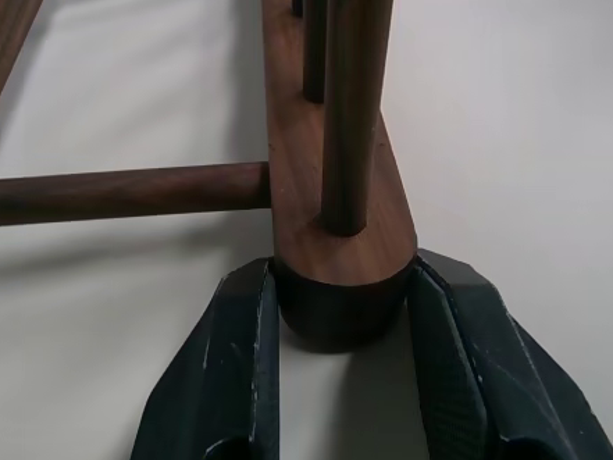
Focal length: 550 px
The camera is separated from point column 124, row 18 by 19 cm.
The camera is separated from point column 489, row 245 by 11 cm.
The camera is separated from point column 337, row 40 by 7 cm.
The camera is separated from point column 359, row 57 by 7 cm.
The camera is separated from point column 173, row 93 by 15 cm.
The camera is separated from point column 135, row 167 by 13 cm.
